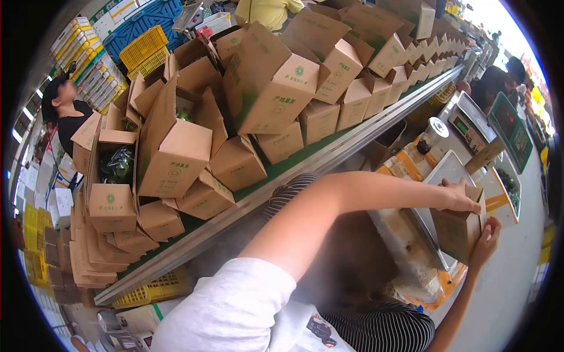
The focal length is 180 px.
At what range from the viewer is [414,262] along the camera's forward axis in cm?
39.1

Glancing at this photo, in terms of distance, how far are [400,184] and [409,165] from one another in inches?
15.50

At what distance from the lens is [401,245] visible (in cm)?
42.9

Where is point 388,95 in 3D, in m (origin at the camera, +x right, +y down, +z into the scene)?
(0.312, -0.245, 0.442)

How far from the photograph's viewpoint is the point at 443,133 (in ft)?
1.313

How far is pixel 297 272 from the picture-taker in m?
0.194

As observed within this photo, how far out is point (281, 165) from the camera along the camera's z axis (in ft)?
1.585

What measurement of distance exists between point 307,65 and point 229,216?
37.9 centimetres

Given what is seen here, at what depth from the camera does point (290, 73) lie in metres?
0.235

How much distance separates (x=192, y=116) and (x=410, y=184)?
415 mm

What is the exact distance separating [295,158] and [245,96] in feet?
0.806

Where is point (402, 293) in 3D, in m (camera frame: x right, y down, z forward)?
(0.463, 0.462, 0.488)

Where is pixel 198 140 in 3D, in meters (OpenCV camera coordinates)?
(-0.130, -0.054, 0.244)

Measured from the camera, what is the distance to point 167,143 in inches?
7.71

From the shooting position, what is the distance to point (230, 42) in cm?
29.8

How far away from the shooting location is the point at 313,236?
0.691 feet
